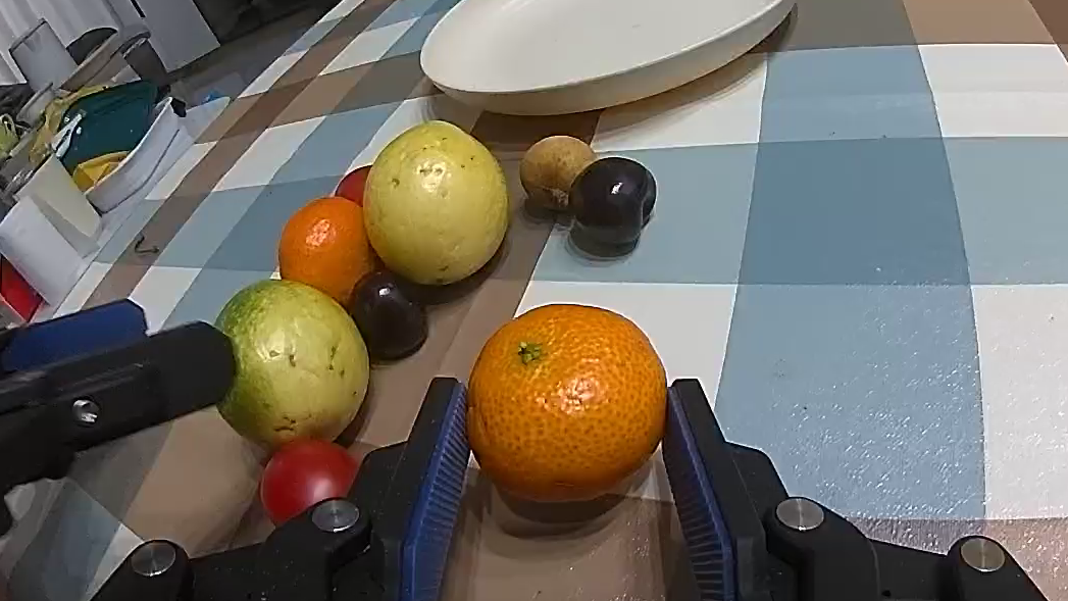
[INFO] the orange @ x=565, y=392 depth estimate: 11.1 centimetres.
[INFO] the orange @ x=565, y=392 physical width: 3.8 centimetres.
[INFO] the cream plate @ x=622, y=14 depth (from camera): 31.3 centimetres.
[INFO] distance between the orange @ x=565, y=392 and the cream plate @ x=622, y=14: 25.2 centimetres.
